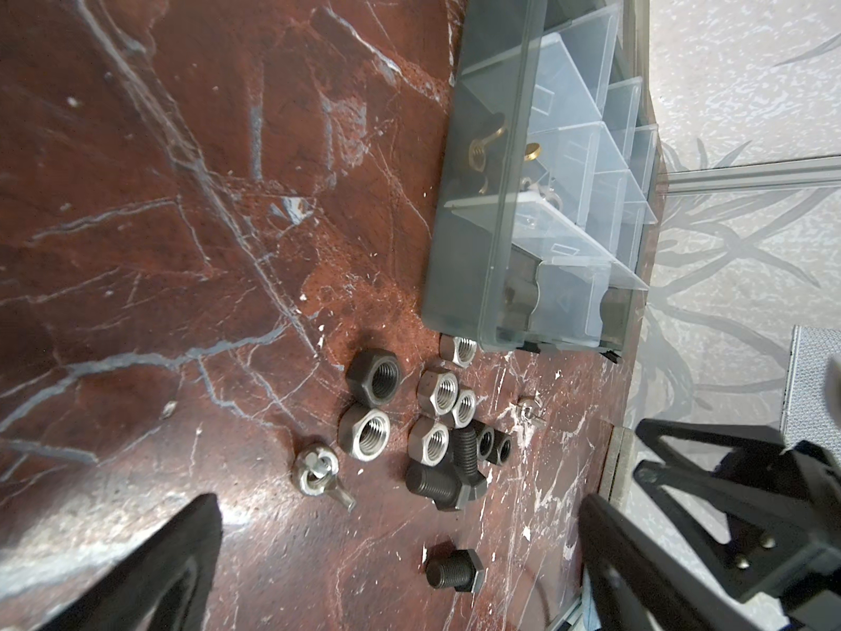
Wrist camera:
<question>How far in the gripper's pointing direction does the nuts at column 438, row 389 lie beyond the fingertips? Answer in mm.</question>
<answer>102</answer>
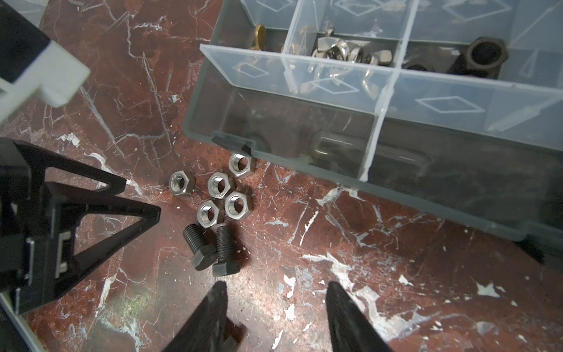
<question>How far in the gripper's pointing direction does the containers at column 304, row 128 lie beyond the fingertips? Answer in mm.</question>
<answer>126</answer>
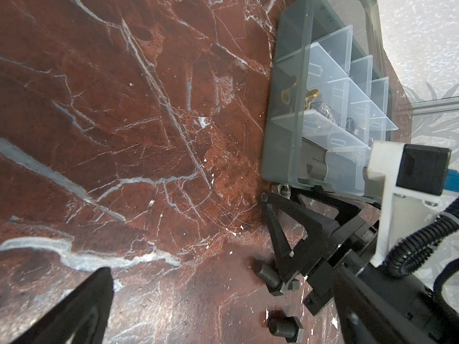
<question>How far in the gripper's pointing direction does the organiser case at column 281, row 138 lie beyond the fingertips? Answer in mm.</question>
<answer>145</answer>
